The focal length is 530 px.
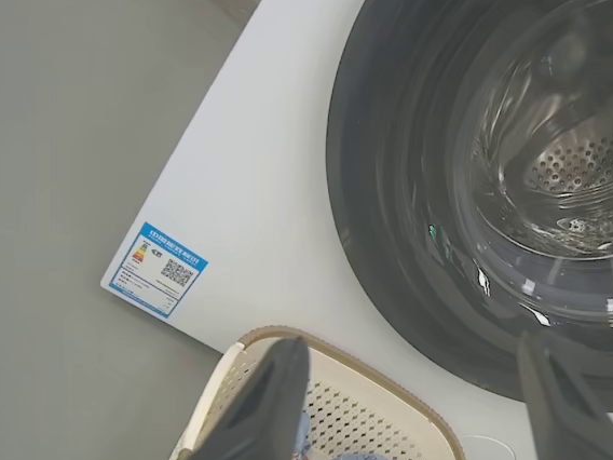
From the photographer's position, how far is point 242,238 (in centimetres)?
52.7

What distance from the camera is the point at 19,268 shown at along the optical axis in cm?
59.2

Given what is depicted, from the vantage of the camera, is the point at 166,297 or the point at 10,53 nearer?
the point at 166,297

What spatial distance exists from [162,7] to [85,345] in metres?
0.72

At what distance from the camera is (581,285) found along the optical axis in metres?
0.50

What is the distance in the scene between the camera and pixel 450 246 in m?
0.46

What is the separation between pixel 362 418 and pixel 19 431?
0.31m

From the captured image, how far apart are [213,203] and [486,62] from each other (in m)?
0.27

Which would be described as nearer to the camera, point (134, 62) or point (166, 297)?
point (166, 297)

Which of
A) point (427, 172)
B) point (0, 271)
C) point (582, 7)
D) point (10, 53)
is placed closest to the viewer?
point (582, 7)

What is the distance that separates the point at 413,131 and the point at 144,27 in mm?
737

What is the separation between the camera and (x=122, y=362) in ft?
1.90

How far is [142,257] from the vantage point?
1.867ft

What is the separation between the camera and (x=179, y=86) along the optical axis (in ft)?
3.11

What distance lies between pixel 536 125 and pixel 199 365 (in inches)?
16.94

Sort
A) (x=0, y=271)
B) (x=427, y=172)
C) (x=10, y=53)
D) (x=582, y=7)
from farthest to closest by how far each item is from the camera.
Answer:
(x=10, y=53), (x=0, y=271), (x=427, y=172), (x=582, y=7)

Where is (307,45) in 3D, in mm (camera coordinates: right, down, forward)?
(1, -134, 410)

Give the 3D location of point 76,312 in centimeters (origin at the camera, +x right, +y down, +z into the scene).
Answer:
(-22.5, 8.4, 59.3)

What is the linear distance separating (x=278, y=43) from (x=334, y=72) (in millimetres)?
44

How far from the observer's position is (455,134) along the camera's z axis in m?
0.42

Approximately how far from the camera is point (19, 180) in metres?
0.66

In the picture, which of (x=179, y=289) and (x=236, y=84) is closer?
(x=236, y=84)

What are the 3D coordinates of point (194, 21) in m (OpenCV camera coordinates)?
(-0.204, -0.389, 1.093)
